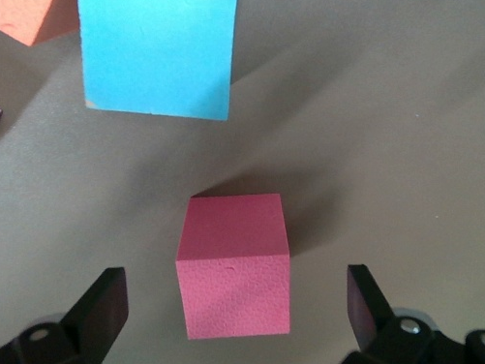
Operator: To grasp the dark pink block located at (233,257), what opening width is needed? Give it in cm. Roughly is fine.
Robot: Best guess: 6 centimetres.
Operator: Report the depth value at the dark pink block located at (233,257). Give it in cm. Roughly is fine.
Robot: Estimated at 20 centimetres.
